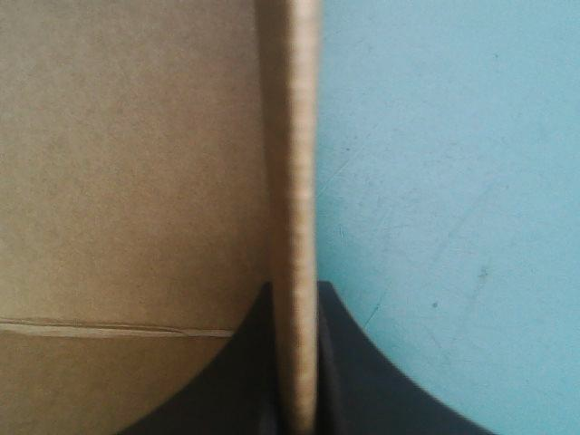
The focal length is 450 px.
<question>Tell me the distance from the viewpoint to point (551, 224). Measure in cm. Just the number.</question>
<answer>29.4</answer>
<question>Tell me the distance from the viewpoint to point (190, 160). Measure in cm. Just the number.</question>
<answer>16.8</answer>
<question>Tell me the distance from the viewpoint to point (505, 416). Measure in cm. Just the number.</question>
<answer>28.5</answer>
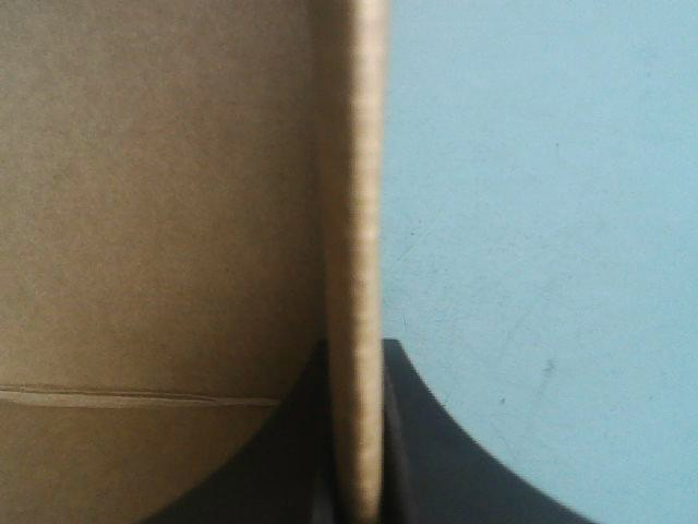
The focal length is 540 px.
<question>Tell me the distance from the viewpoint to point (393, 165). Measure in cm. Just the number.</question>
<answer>34.8</answer>
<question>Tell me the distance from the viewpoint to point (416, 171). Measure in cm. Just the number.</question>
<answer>34.9</answer>
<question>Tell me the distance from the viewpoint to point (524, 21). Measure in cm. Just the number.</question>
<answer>37.4</answer>
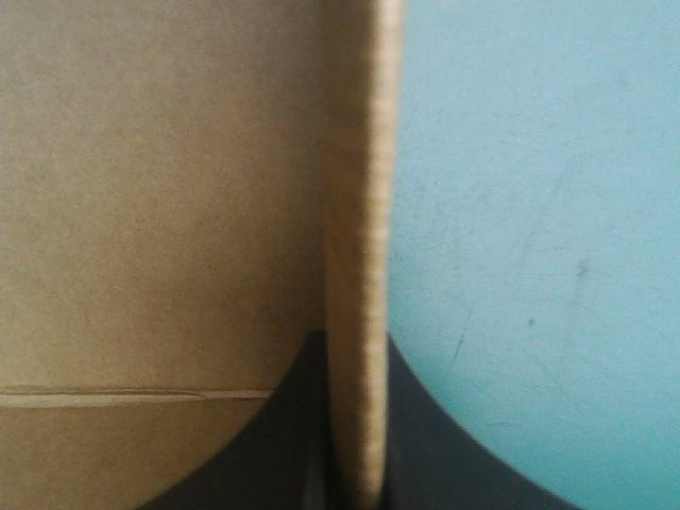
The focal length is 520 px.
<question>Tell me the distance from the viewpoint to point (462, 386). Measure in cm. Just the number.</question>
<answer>26.8</answer>
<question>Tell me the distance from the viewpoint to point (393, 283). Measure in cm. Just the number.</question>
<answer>26.8</answer>
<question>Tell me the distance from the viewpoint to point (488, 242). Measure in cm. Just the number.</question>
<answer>27.0</answer>
